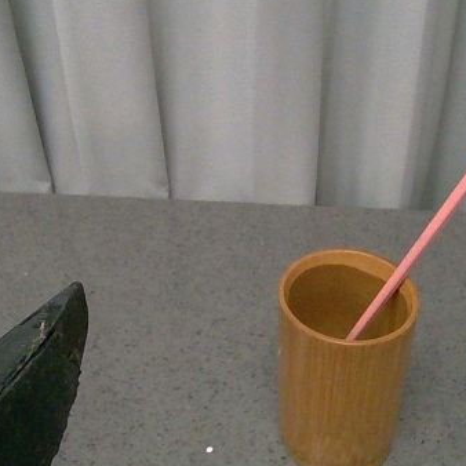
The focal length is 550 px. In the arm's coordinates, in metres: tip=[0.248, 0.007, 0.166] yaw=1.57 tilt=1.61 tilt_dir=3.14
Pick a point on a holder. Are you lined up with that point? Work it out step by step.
Holder: pixel (348, 378)
Where the gripper would land, going straight down: below the image
Gap right in the image ≈ 0.037 m
Gap up in the image ≈ 0.139 m
Image right, in the arm's axes = (cos(yaw), sin(yaw)) = (cos(1.57), sin(1.57)) = (0.001, 1.000)
Image up, in the arm's axes = (-sin(yaw), cos(yaw)) = (-1.000, 0.001)
Move = gap right × image right + gap up × image up = 0.037 × (0.001, 1.000) + 0.139 × (-1.000, 0.001) = (-0.139, 0.037) m
Target = tip + move = (0.248, 0.007) + (-0.139, 0.037) = (0.109, 0.044) m
Length of the move = √((-0.139)² + 0.037²) = 0.144 m
Lined up (within 0.02 m)? 0.144 ≥ 0.02, so no
